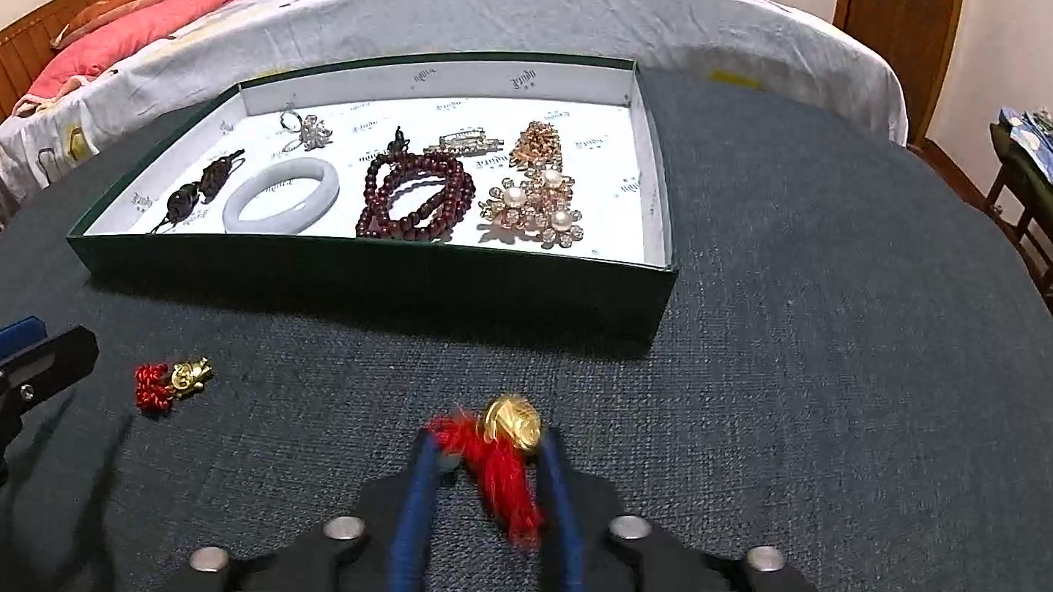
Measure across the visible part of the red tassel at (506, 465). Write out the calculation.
Physical size ≈ 1.5 cm
Edges: (479, 486), (521, 454)
Size in pixels = √((521 − 479)² + (486 − 454)²) = 53 px
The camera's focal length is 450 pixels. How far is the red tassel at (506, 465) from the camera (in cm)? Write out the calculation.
Distance from the camera = focal length × physical size / size in pixels = 450 × 1.5 / 53 = 12.7 cm
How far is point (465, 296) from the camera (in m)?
0.15
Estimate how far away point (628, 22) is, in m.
0.39
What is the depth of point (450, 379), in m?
0.15
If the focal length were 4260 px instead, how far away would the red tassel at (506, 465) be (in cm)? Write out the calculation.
Distance from the camera = focal length × physical size / size in pixels = 4260 × 1.5 / 53 = 120.6 cm
